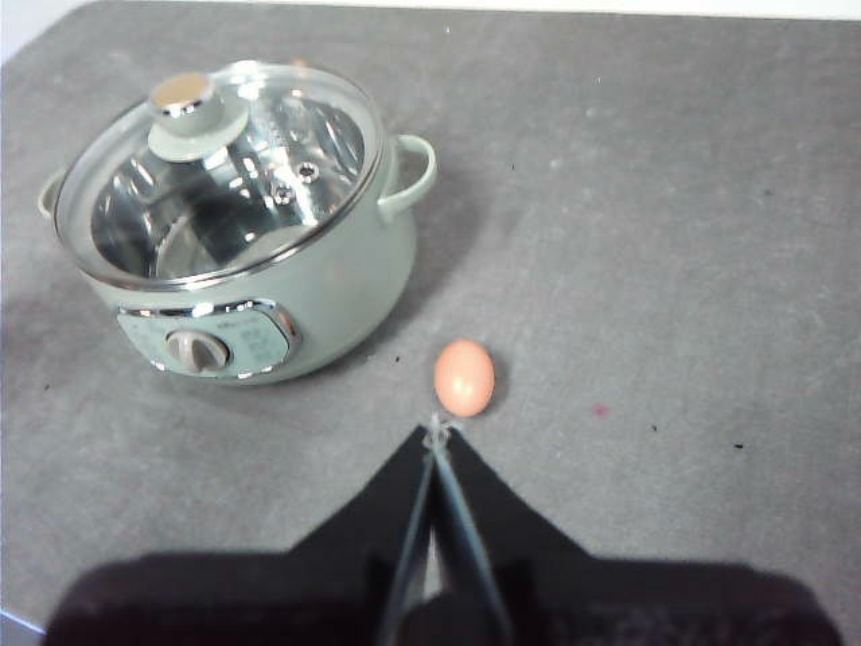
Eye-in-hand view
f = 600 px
### am I lined up on the egg to within 5.1 centimetres
(yes/no)
No

### How far is the egg from where the picture was taken? [centimeters] Answer in a sentence.
As far as I can tell, the egg is 41.4 centimetres from the camera.

